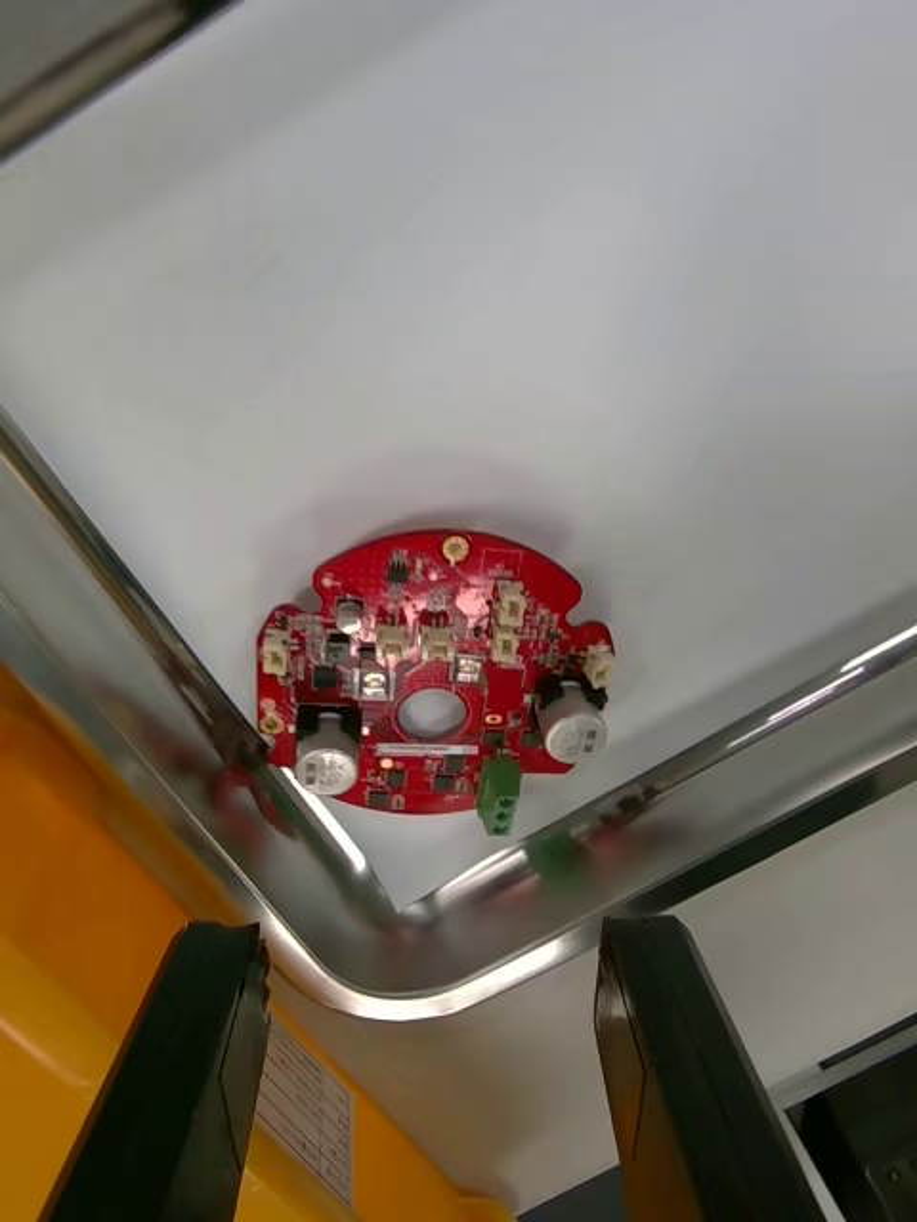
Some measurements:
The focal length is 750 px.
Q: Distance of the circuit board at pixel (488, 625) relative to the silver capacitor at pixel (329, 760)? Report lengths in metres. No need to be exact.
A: 0.05 metres
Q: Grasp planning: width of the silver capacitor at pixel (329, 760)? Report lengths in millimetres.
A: 14 millimetres
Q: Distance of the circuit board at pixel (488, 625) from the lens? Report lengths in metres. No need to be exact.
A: 0.19 metres
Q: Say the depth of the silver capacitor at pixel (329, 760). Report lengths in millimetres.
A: 184 millimetres
